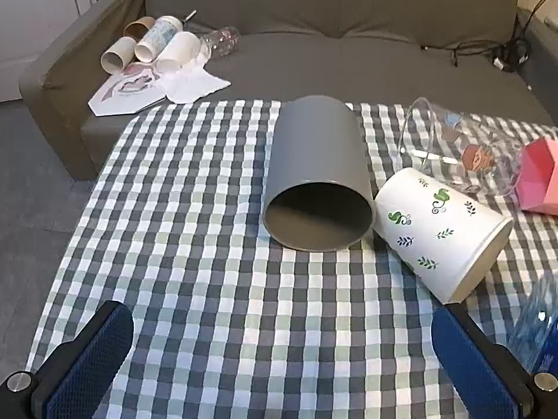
Which direction, left or right, should a viewer glance to move from the white paper cup at (450, 238) over to the grey cup at (313, 151) in this picture? Left
If a banner gradually covered the image from the bottom up, which of the grey cup at (313, 151) or the white paper cup at (450, 238) would be hidden first? The white paper cup
If the white paper cup at (450, 238) is towed to the left on screen, is it being pulled toward the grey cup at (313, 151)? Yes
